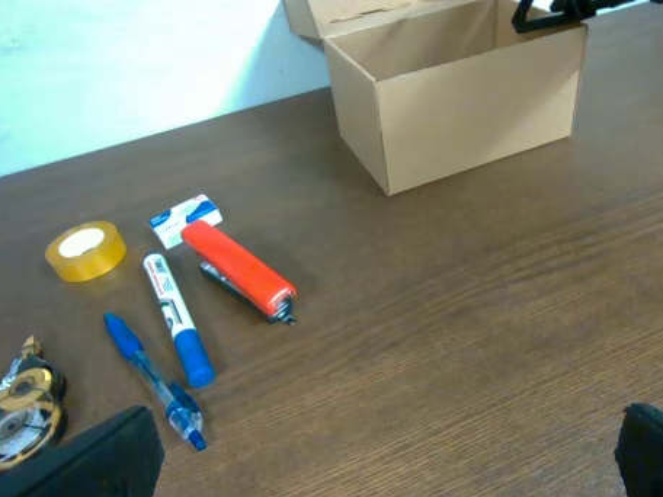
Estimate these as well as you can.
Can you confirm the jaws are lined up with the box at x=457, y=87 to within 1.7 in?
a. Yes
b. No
b.
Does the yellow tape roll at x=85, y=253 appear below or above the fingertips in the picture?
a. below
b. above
b.
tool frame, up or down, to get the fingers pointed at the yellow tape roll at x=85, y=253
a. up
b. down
b.
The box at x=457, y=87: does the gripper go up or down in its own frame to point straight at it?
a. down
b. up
b.
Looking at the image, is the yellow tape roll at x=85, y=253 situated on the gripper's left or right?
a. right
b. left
b.
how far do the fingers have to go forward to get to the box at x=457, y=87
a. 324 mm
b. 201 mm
a.
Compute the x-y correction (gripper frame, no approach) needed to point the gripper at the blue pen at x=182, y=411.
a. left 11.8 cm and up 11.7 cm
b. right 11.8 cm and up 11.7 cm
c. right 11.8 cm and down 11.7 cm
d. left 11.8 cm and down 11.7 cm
d.
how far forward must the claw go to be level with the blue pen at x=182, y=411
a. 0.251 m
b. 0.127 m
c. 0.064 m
b.
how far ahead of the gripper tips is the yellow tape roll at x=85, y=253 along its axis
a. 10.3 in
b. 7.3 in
a.
